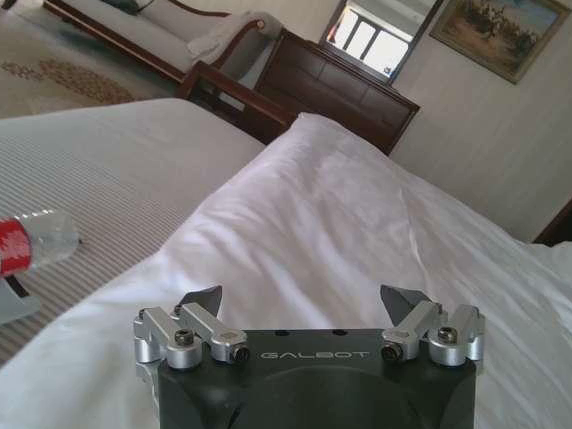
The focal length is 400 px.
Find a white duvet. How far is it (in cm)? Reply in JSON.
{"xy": [323, 220], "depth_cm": 58.8}
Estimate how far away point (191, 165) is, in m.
0.981
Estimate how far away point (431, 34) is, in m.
3.124
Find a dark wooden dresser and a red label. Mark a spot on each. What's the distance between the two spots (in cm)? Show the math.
Dark wooden dresser: pixel (305, 79), depth: about 295.4 cm
Red label: pixel (7, 232), depth: about 41.1 cm
Offset across the image: about 107.8 cm
Depth offset = 295.4 - 41.1 = 254.3 cm
Straight-line distance = sqrt(offset across the image^2 + depth offset^2) = sqrt(107.8^2 + 254.3^2) = 276.2 cm
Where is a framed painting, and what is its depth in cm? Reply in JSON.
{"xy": [496, 20], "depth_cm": 302.0}
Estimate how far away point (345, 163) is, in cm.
103.5
